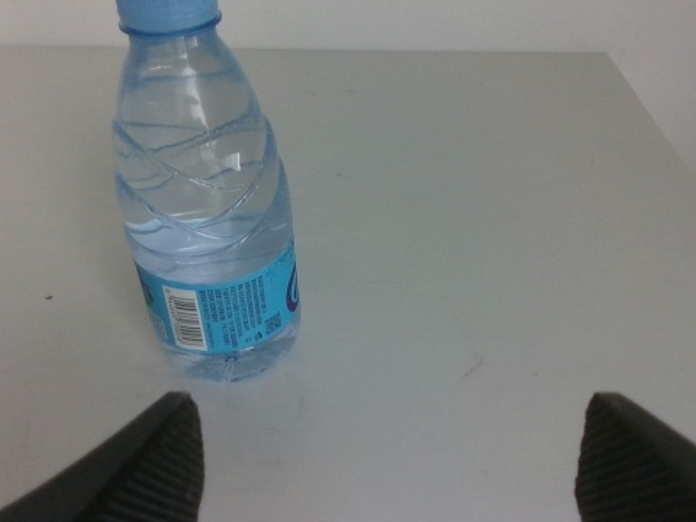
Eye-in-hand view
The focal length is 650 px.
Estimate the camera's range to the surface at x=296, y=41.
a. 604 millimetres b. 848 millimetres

a.

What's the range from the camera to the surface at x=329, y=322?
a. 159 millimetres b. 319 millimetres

b.

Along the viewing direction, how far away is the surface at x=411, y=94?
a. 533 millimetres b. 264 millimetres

a.

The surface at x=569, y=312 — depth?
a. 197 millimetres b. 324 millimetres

b.

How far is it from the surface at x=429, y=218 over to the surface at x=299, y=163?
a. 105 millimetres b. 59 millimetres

a.

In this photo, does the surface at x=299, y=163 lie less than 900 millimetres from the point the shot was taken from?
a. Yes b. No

a.

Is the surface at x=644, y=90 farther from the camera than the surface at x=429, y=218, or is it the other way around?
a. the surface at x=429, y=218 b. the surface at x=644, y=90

b.

